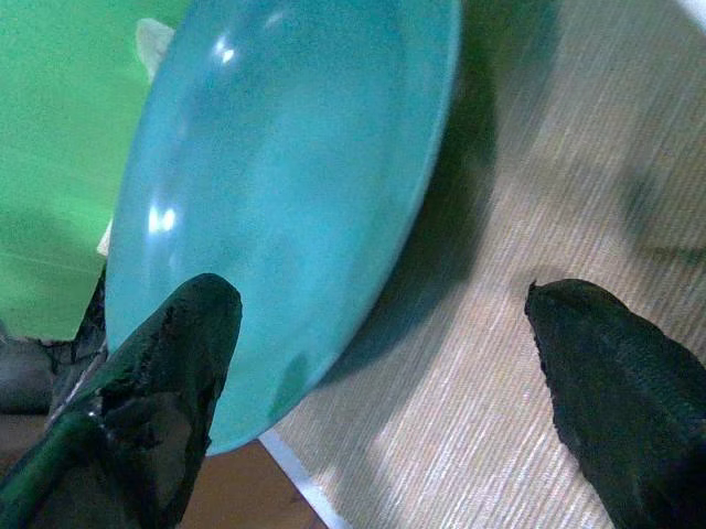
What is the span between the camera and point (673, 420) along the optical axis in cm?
5.8

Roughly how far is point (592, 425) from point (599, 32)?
0.315 ft

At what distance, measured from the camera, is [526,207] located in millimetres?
117

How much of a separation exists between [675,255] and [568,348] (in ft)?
0.114

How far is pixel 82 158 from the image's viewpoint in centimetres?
32.8

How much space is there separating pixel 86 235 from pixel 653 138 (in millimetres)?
383

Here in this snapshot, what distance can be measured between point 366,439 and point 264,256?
0.084 metres

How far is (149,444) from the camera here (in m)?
0.061

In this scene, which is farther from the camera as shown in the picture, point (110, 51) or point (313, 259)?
point (110, 51)

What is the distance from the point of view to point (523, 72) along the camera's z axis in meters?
0.125

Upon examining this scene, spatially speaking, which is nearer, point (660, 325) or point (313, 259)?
point (660, 325)

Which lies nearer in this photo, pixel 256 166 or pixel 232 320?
pixel 232 320

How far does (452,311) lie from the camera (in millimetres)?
127

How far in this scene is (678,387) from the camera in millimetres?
61

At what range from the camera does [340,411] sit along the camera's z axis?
5.92 inches

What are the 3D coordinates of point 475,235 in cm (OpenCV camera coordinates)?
(3.5, -0.7, 12.6)

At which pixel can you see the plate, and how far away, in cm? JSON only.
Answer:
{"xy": [288, 165], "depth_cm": 18.5}

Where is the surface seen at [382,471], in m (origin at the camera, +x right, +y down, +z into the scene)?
(0.009, 0.063, 0.133)
